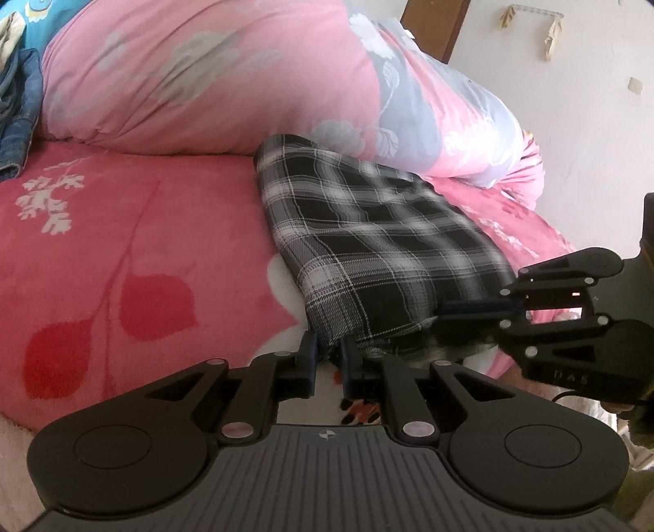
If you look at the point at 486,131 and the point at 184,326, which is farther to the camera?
the point at 486,131

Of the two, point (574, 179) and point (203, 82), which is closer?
point (203, 82)

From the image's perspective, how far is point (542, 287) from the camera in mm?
157

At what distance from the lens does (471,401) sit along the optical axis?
65 mm

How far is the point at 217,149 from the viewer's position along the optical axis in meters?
0.35

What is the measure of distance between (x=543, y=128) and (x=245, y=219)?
5.942 ft

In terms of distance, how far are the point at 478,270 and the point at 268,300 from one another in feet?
0.55

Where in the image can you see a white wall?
(593, 164)

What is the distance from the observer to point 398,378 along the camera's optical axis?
8.4 centimetres

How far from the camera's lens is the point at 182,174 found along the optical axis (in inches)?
11.39

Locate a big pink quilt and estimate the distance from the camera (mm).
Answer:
(204,74), 272 mm

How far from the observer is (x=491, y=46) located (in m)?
1.42

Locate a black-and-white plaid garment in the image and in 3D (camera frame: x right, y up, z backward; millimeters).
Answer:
[368,246], at (27, 17, -211)

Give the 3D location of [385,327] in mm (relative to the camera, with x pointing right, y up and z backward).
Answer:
(31, -32, -167)

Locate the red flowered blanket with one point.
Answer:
(123,225)

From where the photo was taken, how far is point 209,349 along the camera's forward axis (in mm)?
144

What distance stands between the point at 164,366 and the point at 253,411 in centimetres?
9.1

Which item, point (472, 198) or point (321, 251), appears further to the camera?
point (472, 198)

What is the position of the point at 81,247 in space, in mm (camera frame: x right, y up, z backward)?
(-170, 16, -159)

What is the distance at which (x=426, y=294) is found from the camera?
190mm

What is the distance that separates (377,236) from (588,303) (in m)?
0.16
